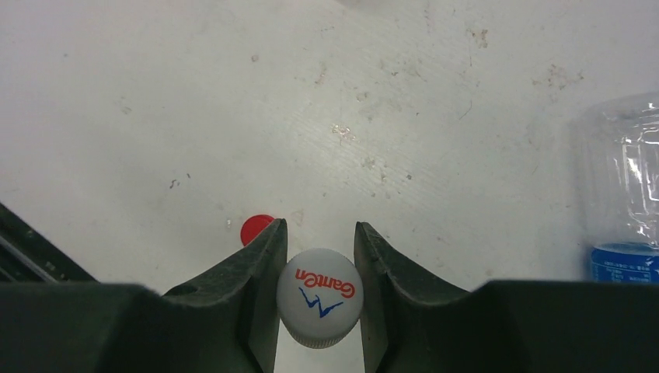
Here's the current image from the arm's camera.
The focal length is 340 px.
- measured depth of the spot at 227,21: 30.0 centimetres
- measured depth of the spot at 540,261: 25.1 centimetres
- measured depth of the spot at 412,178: 26.8 centimetres
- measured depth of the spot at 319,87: 28.4 centimetres
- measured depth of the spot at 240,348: 7.0 centimetres
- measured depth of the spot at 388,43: 28.0 centimetres
